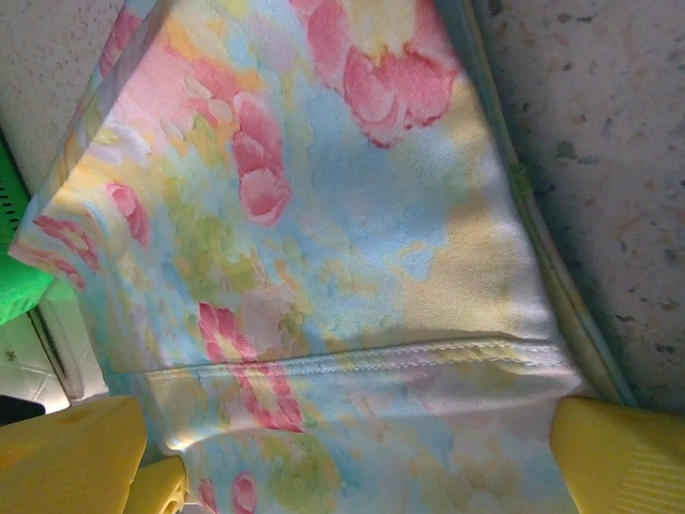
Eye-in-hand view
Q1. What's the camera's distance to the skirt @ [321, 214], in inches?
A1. 4.5

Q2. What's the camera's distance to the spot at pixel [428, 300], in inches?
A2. 4.0

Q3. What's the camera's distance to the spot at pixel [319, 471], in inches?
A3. 6.3

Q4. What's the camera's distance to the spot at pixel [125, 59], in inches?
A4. 5.4

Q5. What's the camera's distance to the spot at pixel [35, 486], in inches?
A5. 2.5

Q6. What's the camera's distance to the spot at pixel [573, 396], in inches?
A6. 3.5

